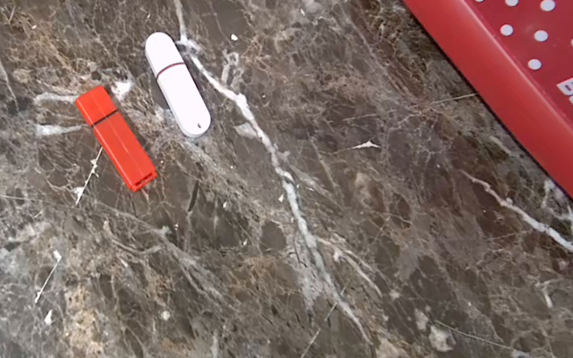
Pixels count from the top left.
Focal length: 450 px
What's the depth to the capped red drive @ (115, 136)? 218mm.
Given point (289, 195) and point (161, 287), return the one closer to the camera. Point (161, 287).
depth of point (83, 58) 226mm.
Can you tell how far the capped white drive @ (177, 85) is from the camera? 238mm.
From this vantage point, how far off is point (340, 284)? 265mm.
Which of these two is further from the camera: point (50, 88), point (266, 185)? Point (266, 185).
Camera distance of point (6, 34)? 210mm.
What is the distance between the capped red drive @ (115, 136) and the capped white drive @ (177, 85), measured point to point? 44mm.
